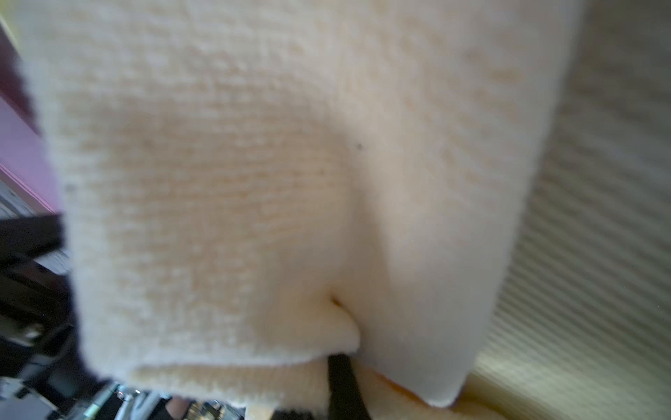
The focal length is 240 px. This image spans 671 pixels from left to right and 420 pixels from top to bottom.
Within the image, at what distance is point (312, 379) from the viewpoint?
0.070m

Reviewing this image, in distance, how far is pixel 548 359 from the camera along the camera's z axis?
6.8 cm

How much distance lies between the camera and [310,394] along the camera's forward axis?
0.068 meters

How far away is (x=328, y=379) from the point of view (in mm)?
71

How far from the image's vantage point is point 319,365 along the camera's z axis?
7.3 centimetres

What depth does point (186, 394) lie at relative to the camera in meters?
0.063

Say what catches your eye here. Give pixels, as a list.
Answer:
- pale yellow fleecy cloth [254,182]

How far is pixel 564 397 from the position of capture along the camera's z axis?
0.072 metres

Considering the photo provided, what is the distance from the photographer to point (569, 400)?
7.2 centimetres
